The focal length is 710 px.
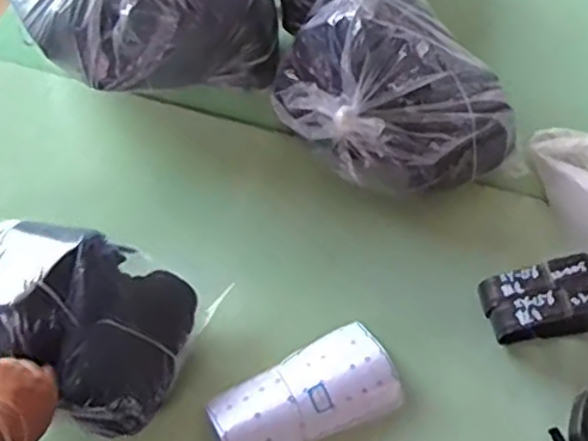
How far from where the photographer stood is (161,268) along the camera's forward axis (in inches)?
30.80

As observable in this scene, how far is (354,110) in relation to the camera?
0.813 meters

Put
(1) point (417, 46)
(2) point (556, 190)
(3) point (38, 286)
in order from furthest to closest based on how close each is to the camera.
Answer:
1. (2) point (556, 190)
2. (1) point (417, 46)
3. (3) point (38, 286)

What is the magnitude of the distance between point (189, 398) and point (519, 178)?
20.00 inches

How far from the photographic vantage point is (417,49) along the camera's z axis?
792 mm

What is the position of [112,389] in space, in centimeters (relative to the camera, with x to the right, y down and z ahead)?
(-17.6, 16.4, 69.6)

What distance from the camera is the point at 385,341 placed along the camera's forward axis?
0.836 meters

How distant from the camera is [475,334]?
83.6 cm

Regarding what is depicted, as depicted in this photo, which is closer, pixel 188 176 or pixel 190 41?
pixel 190 41

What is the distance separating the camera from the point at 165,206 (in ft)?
3.006

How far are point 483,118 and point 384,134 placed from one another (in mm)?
127

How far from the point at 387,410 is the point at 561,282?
0.236 metres

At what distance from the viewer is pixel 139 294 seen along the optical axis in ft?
2.475

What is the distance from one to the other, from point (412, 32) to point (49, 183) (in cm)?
48.0

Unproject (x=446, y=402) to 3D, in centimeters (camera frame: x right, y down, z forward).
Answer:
(16.5, 19.7, 78.5)

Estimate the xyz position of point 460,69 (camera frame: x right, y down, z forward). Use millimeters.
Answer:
(201, -181, 858)

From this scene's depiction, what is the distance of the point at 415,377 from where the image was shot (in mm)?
806

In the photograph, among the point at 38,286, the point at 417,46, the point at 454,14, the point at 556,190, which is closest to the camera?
the point at 38,286

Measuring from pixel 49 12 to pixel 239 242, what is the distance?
1.173ft

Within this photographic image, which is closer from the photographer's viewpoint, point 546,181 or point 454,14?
point 546,181

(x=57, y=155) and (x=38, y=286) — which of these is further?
(x=57, y=155)

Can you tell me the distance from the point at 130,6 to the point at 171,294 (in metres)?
0.324

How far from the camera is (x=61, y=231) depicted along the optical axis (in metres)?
0.770
